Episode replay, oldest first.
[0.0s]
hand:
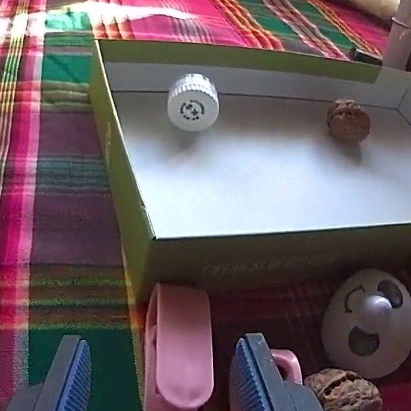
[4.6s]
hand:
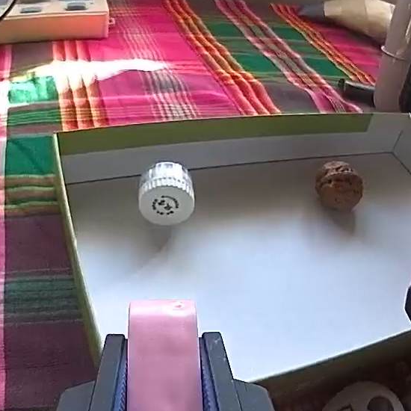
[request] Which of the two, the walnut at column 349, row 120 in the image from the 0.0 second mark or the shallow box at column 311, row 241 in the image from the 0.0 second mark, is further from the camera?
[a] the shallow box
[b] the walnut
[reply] b
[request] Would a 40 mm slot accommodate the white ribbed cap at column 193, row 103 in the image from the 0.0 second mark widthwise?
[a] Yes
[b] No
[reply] a
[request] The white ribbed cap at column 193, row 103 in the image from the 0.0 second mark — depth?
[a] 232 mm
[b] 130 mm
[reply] a
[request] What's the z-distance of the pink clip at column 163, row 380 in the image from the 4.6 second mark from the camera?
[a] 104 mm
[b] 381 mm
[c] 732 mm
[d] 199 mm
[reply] a
